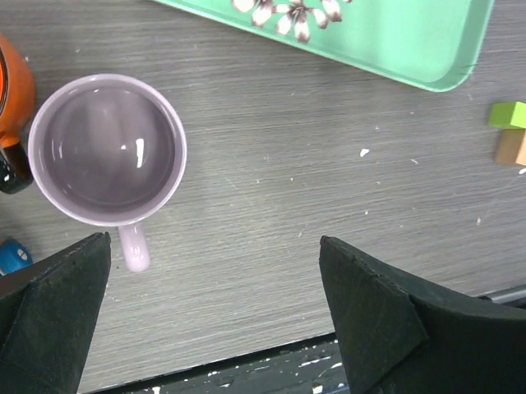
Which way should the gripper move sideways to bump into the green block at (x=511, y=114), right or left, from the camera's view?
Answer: Right
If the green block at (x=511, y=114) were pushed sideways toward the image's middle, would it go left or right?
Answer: Left
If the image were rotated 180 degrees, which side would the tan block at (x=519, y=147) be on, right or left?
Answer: Left
